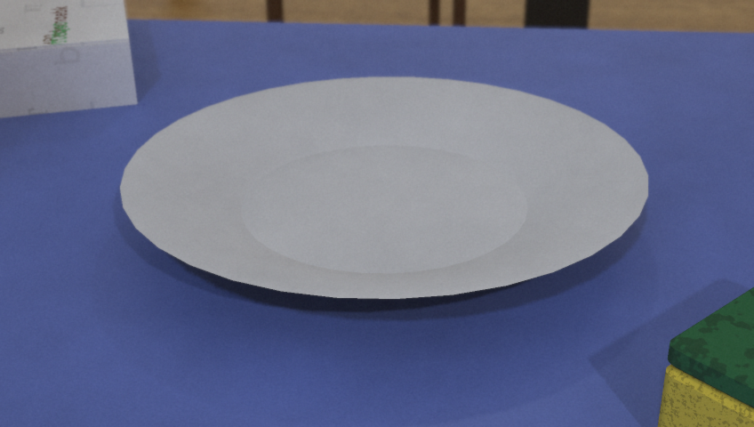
Who is nearer to the camera, the plate at (384, 188) or the spot at (237, 82)?

The plate at (384, 188).

How far away from the viewer does the spot at (586, 108) sit?

40.5 cm.

Can you tell how far the spot at (587, 104) is from the camera?

40.9 cm.

What's the camera's distance to the spot at (719, 311)?

21.9 cm.

What's the length of the vector from the spot at (586, 108) to the plate at (384, 188)?

11.6 cm.

